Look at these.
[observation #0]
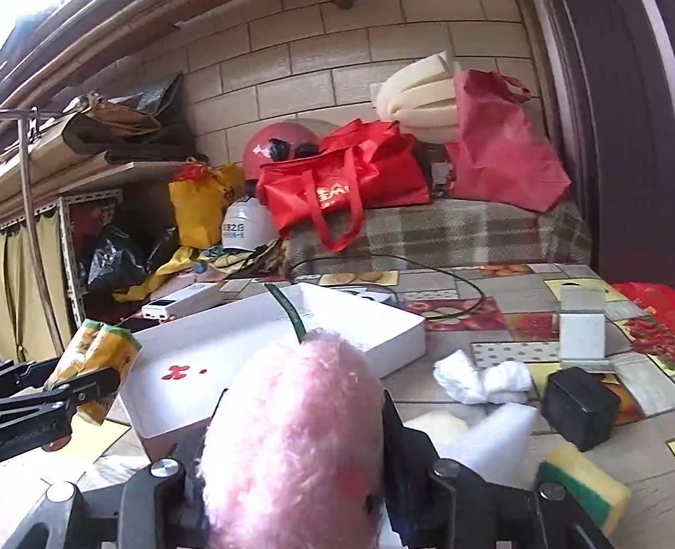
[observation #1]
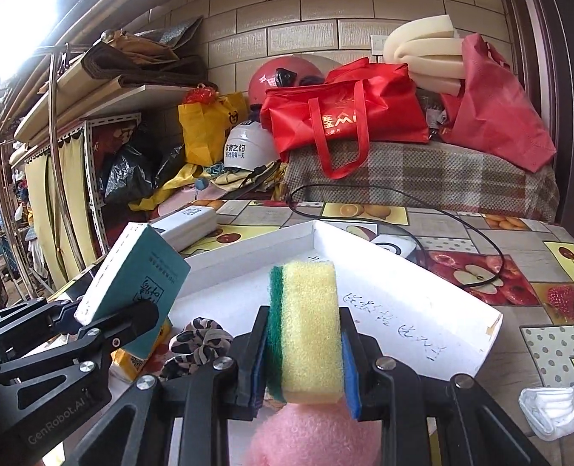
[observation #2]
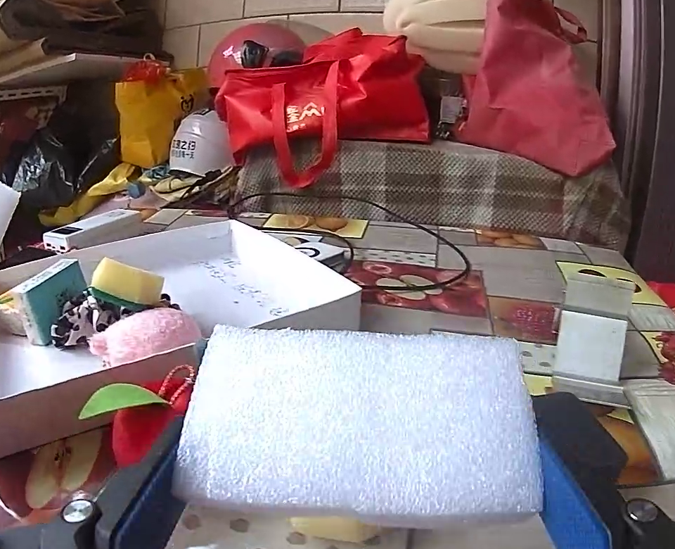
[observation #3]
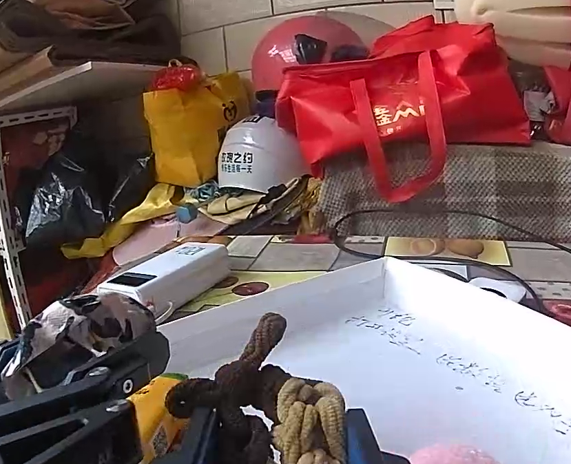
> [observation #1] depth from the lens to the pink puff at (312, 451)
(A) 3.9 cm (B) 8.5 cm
B
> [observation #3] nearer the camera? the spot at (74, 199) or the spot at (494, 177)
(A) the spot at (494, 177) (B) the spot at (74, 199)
A
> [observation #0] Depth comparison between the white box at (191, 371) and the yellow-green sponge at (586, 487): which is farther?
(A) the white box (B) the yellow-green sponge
A
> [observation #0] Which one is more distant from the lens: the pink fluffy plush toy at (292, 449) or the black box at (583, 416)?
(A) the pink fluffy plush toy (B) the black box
B
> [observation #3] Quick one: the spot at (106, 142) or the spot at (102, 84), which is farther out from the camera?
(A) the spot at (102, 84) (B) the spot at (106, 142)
B
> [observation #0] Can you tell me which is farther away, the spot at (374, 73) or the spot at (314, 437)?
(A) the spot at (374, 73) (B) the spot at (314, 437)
A
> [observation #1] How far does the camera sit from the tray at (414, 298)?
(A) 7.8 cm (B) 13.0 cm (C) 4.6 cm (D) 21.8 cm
D
